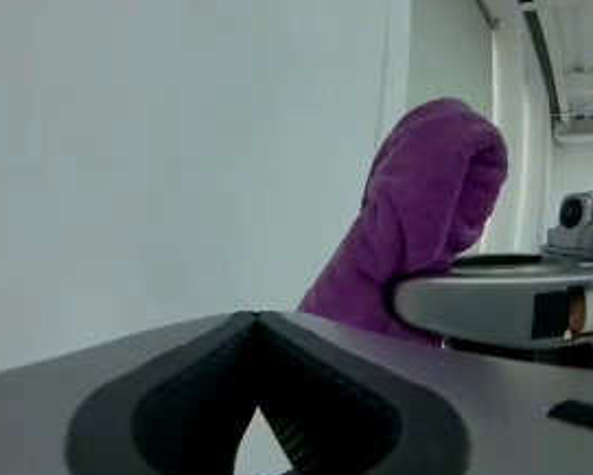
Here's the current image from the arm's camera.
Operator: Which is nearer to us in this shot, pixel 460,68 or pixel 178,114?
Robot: pixel 178,114
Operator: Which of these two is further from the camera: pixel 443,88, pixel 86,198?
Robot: pixel 443,88
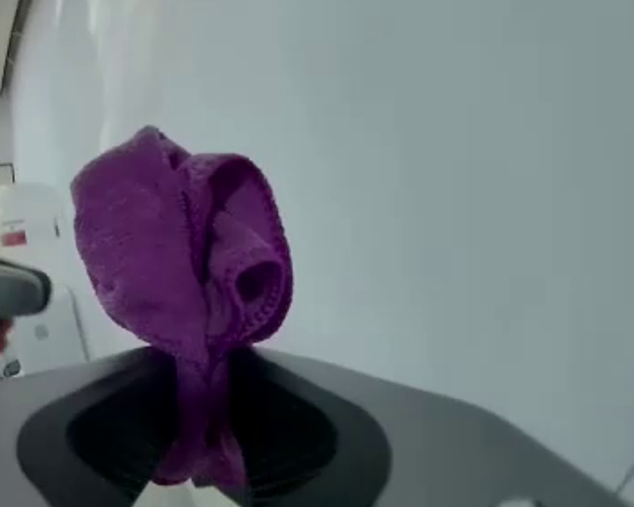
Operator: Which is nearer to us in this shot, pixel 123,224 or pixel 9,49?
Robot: pixel 123,224
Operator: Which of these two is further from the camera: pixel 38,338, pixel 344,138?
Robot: pixel 38,338
